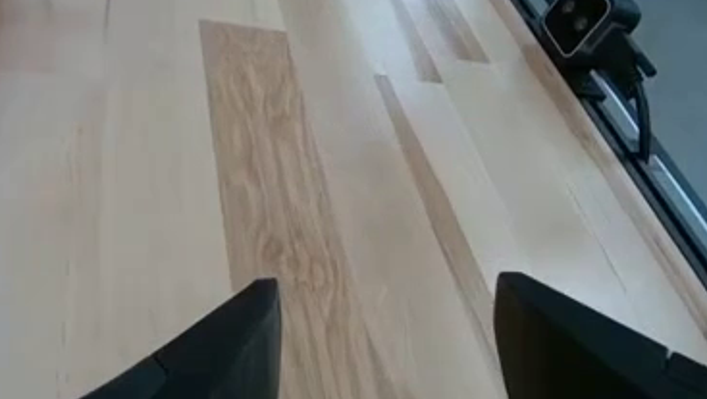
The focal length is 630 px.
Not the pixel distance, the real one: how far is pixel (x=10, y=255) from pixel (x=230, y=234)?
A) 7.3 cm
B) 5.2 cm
A
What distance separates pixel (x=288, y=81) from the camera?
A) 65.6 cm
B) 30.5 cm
B
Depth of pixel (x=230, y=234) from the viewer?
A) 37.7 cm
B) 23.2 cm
B
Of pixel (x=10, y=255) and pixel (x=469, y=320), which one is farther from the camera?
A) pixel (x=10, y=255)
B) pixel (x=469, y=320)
B
